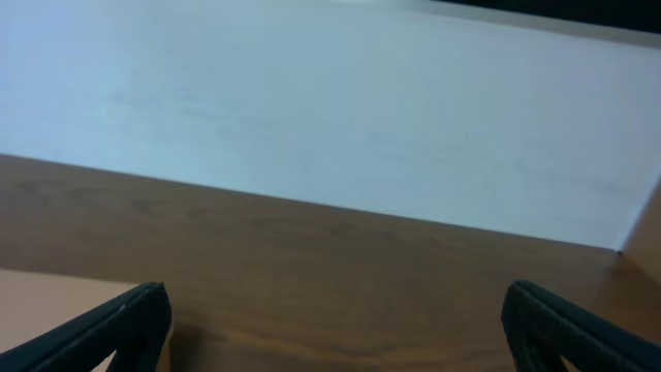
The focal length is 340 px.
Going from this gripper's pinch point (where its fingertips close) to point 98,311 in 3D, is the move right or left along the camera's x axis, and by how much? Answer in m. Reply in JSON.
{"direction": "left", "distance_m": 0.051}

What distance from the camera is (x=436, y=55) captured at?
550mm

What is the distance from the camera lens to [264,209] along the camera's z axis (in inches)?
23.88

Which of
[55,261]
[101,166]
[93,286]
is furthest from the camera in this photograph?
[101,166]

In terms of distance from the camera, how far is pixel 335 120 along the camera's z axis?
23.31 inches

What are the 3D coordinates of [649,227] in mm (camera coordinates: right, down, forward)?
(593, 80, 613)

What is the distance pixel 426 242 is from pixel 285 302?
28.9 cm

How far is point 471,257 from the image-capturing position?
1.831 ft

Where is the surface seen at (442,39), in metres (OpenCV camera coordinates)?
(0.187, -0.235, 0.542)

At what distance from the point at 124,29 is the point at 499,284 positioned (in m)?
0.722

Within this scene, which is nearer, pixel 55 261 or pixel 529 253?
pixel 55 261

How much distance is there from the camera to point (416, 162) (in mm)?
617

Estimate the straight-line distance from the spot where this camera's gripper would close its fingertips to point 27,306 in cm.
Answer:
25.4

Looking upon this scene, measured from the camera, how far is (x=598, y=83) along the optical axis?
0.559m

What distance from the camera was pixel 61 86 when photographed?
59.0 cm

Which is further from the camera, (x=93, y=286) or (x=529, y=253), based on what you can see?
(x=529, y=253)

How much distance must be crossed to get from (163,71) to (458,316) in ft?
1.940

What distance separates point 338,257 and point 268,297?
0.134 m

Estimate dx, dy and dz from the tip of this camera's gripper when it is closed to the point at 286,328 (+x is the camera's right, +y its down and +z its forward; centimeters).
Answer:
(-4.5, 12.3, 27.3)

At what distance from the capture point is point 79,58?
57.0 cm

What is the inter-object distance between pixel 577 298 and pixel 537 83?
34.8cm

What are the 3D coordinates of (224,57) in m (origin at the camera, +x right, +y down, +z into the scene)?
(-0.172, -0.212, 0.557)

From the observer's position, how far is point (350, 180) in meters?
0.634

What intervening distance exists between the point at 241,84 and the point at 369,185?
292 mm

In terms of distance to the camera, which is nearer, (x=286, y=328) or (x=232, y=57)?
(x=286, y=328)

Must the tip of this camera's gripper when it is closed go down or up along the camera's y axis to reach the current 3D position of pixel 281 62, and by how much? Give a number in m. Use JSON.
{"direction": "up", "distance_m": 0.239}

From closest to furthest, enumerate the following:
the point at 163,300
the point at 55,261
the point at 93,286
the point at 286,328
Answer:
the point at 163,300
the point at 93,286
the point at 286,328
the point at 55,261
